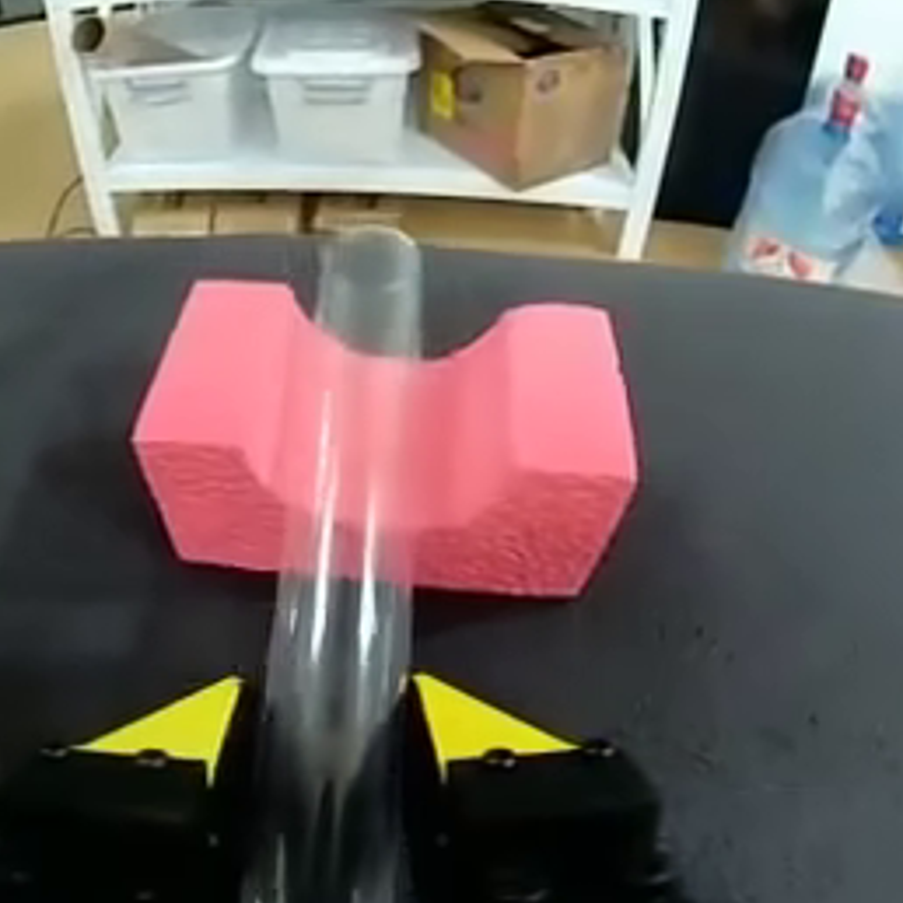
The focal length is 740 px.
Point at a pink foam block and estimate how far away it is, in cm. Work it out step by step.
Location: (516, 442)
Opposite edges: (138, 423), (634, 457)
Size in pixels = √((634 - 138)² + (457 - 423)²) = 497 px
Real size ≈ 8.1 cm
Depth = focal length · real size / size in pixels = 740 · 8.1 / 497 = 12.1 cm
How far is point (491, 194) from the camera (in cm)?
139.8
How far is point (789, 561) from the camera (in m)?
0.142
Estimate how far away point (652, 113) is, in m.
1.240
